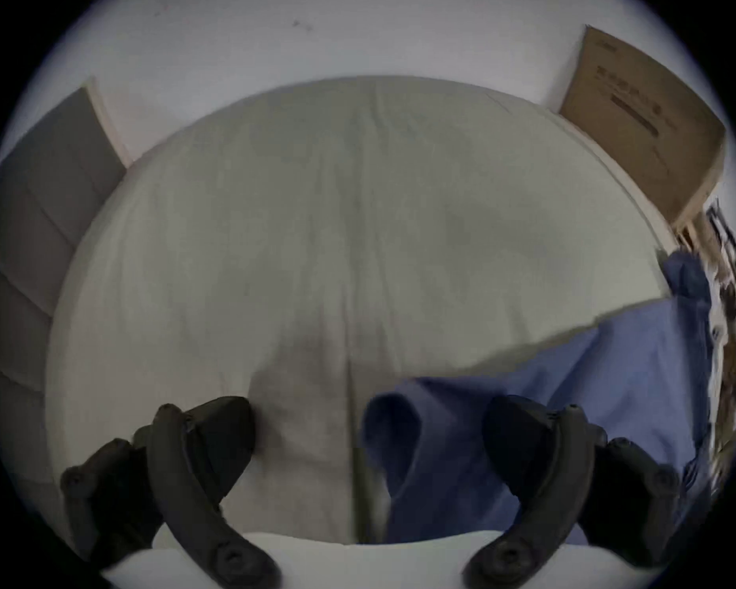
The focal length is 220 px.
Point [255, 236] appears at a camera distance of 0.103 meters.
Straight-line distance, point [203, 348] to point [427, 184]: 0.145 meters.
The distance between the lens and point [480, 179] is 0.126 meters.
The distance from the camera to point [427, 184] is 0.120 meters.
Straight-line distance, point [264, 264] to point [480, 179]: 0.141 meters.
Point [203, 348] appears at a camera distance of 0.079 meters.
